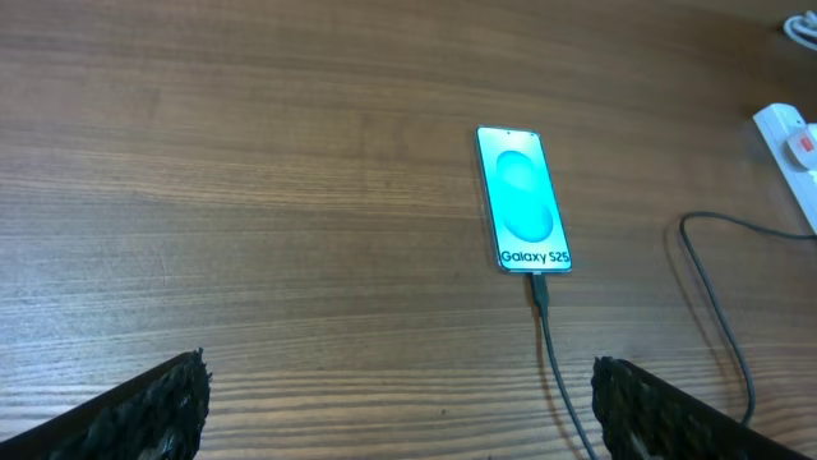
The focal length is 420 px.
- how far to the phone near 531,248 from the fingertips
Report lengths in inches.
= 10.9
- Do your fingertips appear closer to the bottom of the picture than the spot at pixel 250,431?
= no
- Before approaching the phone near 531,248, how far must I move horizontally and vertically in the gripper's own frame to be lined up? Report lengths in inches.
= 4.1 to the right and 3.8 down
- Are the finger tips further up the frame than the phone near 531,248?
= no
